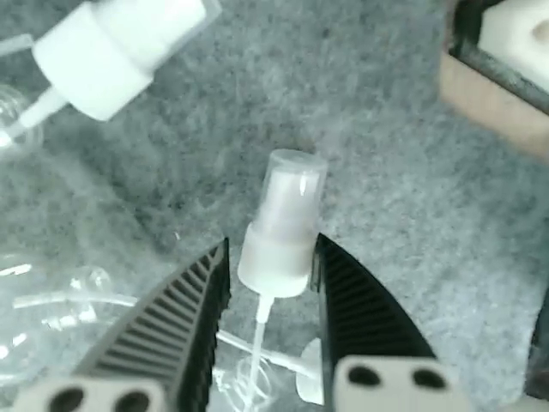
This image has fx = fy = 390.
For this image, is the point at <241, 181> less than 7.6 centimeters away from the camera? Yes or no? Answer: no
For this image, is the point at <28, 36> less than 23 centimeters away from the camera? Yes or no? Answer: yes
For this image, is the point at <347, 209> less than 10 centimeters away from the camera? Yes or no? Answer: no
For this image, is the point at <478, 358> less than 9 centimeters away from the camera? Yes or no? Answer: no
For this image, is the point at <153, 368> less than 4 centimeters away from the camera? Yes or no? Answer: no
